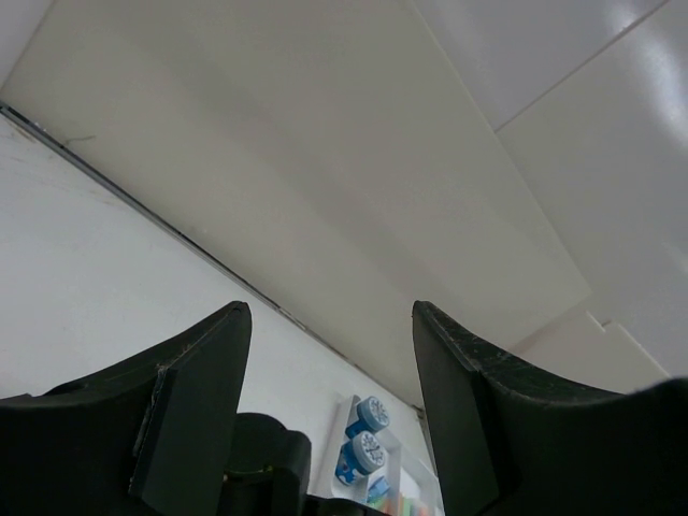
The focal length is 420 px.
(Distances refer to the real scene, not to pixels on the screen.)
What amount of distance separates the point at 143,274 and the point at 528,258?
775 mm

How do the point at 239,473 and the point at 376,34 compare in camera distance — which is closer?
the point at 239,473

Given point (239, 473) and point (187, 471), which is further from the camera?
point (239, 473)

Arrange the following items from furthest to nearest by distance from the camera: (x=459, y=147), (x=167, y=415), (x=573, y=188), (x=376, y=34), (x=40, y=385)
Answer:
(x=573, y=188), (x=459, y=147), (x=376, y=34), (x=40, y=385), (x=167, y=415)

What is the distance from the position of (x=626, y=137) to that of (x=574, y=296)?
0.39 meters

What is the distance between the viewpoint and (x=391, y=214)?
82.8cm

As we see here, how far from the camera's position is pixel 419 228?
33.65 inches

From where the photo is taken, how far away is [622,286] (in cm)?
103.4

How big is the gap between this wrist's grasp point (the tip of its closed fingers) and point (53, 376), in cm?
42.9

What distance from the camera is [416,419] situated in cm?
110.1

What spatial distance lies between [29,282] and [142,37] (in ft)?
1.24

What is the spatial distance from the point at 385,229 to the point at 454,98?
27.2cm

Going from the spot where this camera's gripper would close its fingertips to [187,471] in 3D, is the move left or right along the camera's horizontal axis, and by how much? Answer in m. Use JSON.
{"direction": "left", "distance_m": 0.029}

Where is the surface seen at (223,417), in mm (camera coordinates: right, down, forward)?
(-34, 42, 115)

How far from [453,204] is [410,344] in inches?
15.12

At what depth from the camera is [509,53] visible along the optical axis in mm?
711

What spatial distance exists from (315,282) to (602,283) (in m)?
0.70

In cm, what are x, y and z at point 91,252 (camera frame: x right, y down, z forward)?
(-35.8, -1.7, 58.4)

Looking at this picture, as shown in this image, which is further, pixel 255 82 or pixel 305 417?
pixel 305 417

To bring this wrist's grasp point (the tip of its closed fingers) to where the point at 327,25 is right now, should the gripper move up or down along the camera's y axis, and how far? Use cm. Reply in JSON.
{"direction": "up", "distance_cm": 37.4}

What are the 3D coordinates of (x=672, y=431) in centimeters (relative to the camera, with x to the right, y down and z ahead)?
(2.7, 1.4, 3.4)

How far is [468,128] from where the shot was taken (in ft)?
2.45

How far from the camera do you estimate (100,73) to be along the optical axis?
62.5 cm

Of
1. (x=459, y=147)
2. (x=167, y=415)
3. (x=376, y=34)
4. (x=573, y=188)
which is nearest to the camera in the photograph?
(x=167, y=415)

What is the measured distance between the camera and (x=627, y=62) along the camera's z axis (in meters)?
0.73

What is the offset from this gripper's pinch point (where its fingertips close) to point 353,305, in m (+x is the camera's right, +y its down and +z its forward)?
(0.020, 0.077, 0.799)

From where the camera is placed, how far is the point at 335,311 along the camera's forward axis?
37.44 inches
